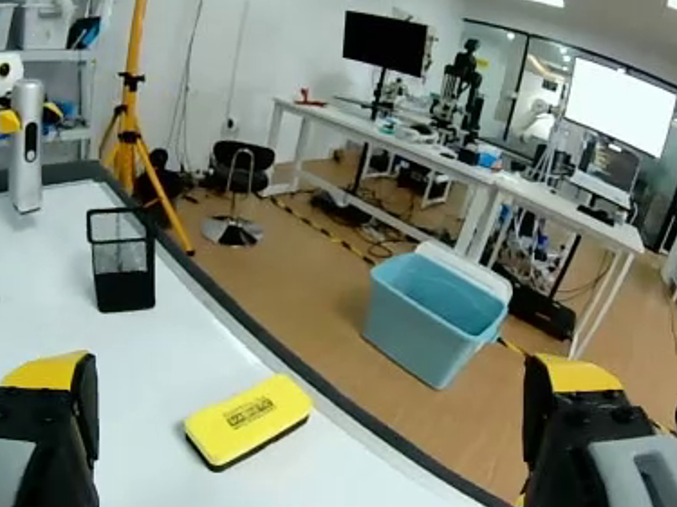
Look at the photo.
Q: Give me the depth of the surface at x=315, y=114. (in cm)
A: 218.2 cm
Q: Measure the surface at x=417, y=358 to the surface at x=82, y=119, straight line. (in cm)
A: 206.8 cm
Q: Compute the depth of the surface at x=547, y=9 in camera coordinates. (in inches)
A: 149.4 in
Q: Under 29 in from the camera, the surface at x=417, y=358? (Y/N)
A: N
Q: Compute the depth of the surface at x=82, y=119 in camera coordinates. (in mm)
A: 1654 mm
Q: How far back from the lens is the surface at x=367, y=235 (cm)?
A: 257.3 cm
